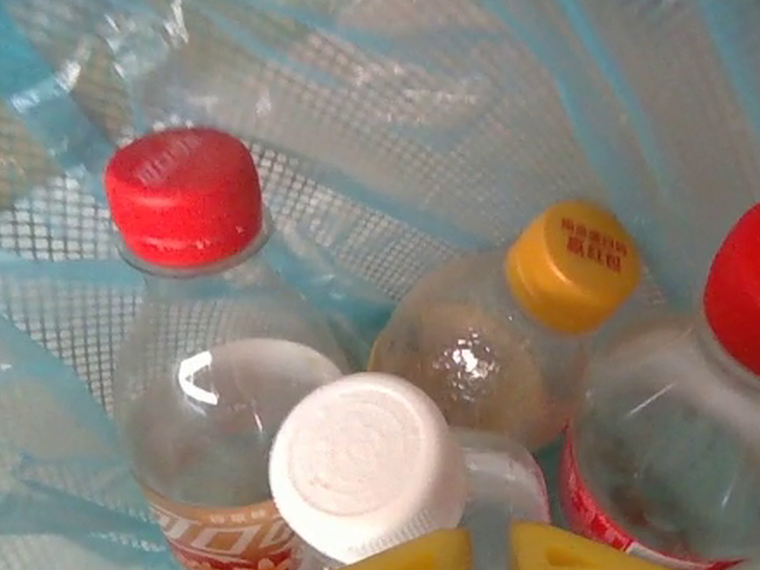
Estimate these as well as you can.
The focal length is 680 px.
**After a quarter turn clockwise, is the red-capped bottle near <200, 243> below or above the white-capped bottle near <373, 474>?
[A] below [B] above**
[B]

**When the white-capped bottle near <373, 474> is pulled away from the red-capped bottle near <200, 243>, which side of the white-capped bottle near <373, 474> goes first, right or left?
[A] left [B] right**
[B]

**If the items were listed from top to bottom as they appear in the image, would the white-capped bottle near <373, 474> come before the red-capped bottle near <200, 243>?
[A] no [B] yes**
[A]

